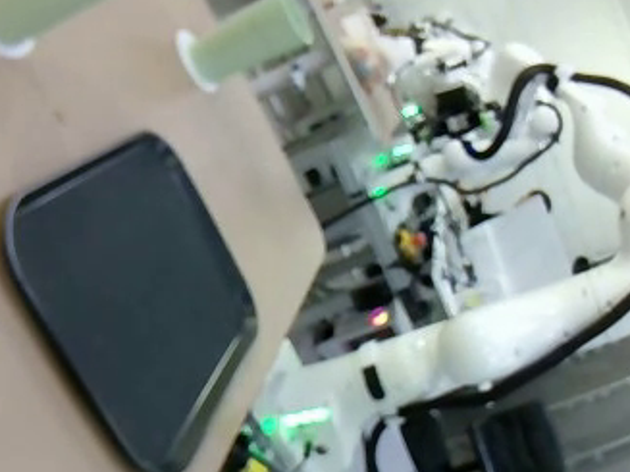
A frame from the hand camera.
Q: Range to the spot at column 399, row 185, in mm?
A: 2521
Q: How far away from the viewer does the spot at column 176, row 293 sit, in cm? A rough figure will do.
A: 69
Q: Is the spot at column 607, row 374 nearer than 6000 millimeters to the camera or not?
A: Yes
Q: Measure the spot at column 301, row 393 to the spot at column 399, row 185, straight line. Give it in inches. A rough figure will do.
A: 60
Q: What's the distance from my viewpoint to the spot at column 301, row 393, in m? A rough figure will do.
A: 1.11
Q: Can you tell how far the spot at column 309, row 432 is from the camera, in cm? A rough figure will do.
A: 108
